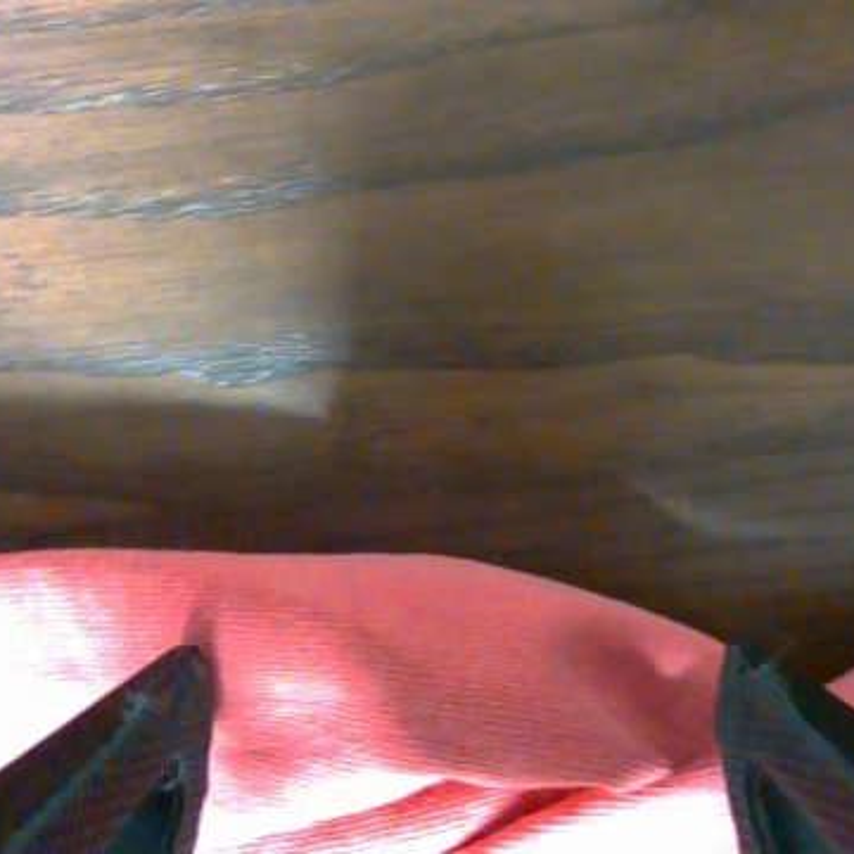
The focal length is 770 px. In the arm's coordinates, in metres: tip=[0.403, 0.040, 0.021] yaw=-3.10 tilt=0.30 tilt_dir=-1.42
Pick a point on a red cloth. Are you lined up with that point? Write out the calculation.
Red cloth: pixel (468, 708)
Where the gripper would land: (460, 664)
Offset right in the picture: about 0.001 m
Offset up in the picture: about -0.006 m
Picture right, in the arm's axes = (cos(yaw), sin(yaw)) = (cos(-3.10), sin(-3.10)) = (-0.999, -0.042)
Picture up, in the arm's axes = (-sin(yaw), cos(yaw)) = (0.042, -0.999)
Move = offset right * picture right + offset up * picture up = 0.001 * (-0.999, -0.042) + (-0.006) * (0.042, -0.999) = (-0.001, 0.006) m
Goal = tip + move = (0.403, 0.040) + (-0.001, 0.006) = (0.402, 0.046) m
Distance to move = sqrt((-0.001)^2 + 0.006^2) = 0.006 m
Lined up (within 0.02 m)? 0.006 < 0.02, so yes
